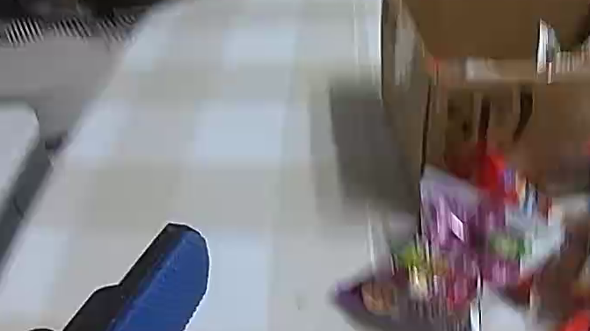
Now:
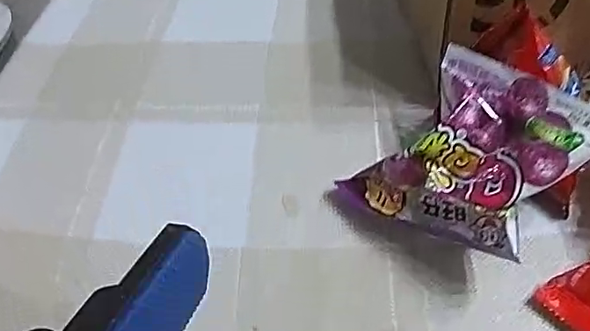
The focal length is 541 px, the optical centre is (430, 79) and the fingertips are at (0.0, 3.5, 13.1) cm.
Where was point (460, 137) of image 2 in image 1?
[434, 250]
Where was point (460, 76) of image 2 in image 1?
[433, 203]
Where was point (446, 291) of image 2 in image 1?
out of view
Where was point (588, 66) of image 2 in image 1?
[551, 173]
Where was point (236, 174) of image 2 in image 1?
[255, 278]
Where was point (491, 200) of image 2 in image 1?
[458, 301]
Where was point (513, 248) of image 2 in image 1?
out of view
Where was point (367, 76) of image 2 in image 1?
[363, 190]
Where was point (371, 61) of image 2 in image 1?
[366, 176]
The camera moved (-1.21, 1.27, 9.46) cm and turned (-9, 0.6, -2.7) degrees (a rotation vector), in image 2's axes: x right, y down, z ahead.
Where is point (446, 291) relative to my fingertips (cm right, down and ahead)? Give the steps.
Same point in image 1: out of view, so can't triangulate
Depth by eye ≈ 22.9 cm
Right of the camera ≈ 0.7 cm
Down from the camera ≈ 9.5 cm
From the fingertips = (right, down, depth) − fingertips = (0.7, 9.5, 22.9) − (0.0, 3.5, 13.1) = (0.7, 6.0, 9.8) cm
Between the fingers? no
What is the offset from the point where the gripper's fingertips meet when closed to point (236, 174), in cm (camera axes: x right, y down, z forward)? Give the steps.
Same point in image 1: (255, 278)
Lens distortion: too large to triangulate
Depth by eye ≈ 27.0 cm
Right of the camera ≈ -10.3 cm
Down from the camera ≈ 5.0 cm
From the fingertips = (right, down, depth) − fingertips = (-10.3, 5.0, 27.0) − (0.0, 3.5, 13.1) = (-10.3, 1.5, 13.9) cm
Between the fingers? no
